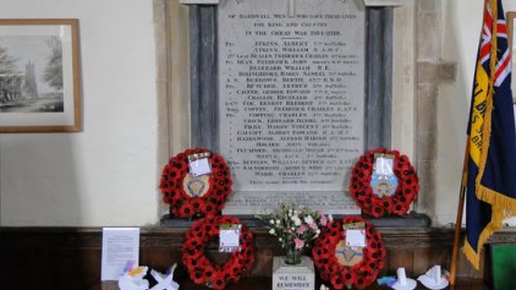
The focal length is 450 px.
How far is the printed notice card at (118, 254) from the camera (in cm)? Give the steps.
Edges: (116, 227), (116, 280)
Actual size ≈ 28.6 cm
Apparent size = 280 - 227 = 53 px
Distance = focal length * actual size / apparent size = 450 * 28.6 / 53 = 242.8 cm
